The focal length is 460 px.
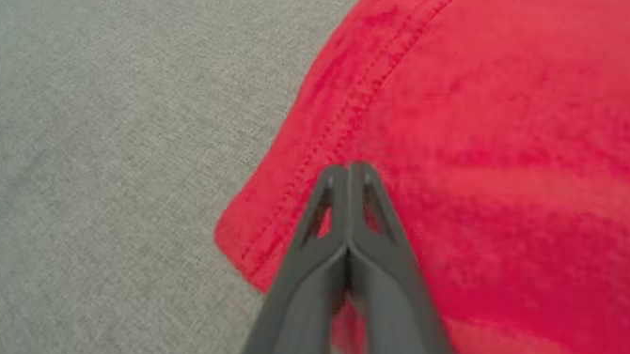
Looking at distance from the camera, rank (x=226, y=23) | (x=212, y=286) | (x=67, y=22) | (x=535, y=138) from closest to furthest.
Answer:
1. (x=535, y=138)
2. (x=212, y=286)
3. (x=226, y=23)
4. (x=67, y=22)

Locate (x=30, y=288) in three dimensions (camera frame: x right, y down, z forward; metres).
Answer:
(-0.105, 0.041, 0.177)

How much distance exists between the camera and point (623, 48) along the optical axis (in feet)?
0.358

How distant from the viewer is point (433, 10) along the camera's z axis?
0.126m

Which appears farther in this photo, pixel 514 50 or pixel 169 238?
pixel 169 238

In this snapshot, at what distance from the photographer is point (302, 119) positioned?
0.417ft

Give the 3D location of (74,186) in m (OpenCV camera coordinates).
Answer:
(-0.100, 0.004, 0.196)

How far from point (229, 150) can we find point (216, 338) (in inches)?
2.70

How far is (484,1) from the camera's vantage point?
0.125m

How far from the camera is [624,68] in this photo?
0.107m

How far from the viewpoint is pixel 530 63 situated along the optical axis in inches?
4.45

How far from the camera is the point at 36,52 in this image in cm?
27.1

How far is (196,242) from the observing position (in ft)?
0.530

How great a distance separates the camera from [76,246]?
0.589 ft

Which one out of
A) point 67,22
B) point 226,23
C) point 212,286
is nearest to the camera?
point 212,286

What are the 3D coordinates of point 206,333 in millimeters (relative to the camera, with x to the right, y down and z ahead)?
(-32, 47, 143)

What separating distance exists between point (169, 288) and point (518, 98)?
0.120 m

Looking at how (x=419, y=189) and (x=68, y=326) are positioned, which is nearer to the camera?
(x=419, y=189)

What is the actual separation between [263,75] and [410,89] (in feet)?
0.311

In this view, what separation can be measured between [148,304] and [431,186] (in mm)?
102

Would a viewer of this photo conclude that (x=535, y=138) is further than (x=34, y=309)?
No

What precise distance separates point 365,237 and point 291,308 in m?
0.018

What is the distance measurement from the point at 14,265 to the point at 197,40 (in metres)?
0.124
